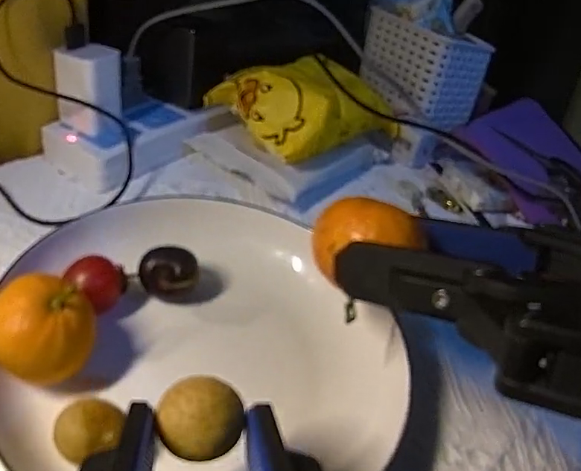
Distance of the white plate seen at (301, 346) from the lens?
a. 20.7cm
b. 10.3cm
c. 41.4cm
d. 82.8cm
a. 20.7cm
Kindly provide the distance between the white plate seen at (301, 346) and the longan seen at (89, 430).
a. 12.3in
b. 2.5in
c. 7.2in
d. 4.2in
d. 4.2in
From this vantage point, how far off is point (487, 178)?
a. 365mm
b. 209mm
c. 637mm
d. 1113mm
a. 365mm
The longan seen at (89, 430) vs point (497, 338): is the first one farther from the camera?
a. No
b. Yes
b. Yes
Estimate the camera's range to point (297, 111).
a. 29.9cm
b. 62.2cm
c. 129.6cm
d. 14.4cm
a. 29.9cm
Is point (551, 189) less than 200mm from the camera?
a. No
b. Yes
a. No
